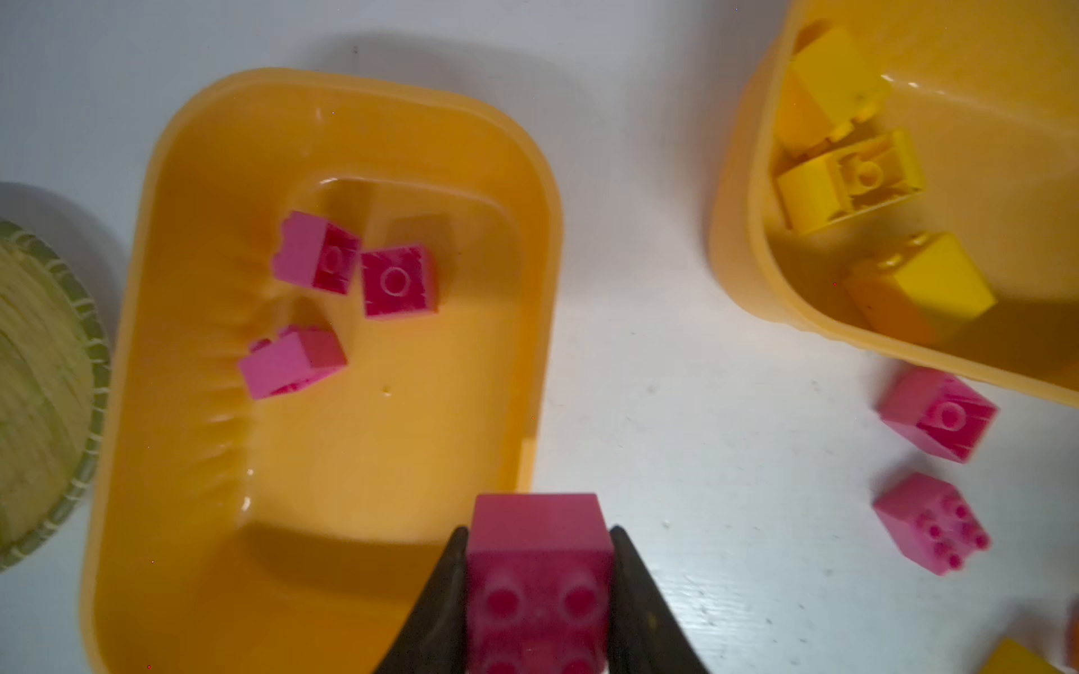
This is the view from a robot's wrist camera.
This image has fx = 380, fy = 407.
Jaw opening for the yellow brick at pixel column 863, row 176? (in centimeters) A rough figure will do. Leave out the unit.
3
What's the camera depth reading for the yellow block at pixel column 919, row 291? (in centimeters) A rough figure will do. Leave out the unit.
18
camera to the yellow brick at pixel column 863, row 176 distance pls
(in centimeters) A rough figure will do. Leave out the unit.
19
